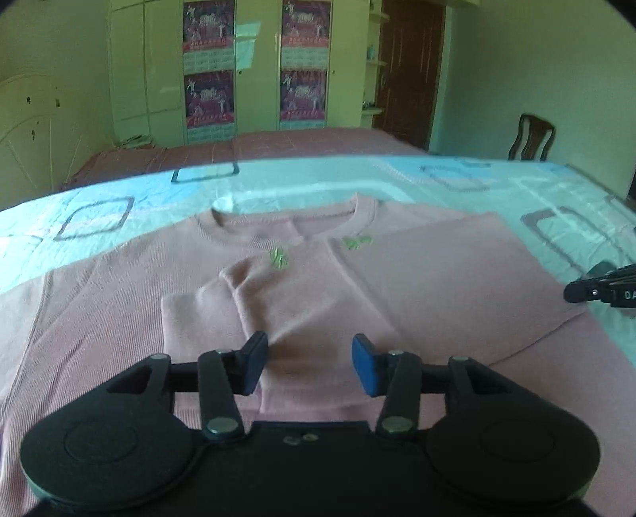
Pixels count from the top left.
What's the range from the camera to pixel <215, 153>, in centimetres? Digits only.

148.3

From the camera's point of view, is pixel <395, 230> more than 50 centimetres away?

no

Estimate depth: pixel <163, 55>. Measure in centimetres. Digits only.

157.8

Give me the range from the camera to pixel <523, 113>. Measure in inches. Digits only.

73.5

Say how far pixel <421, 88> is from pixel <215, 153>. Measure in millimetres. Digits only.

2638

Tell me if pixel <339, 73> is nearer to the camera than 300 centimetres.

yes

